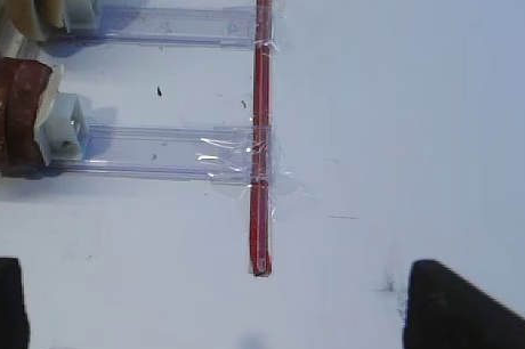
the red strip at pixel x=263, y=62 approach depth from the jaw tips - 27 cm
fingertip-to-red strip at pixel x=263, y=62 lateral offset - Right 3 cm
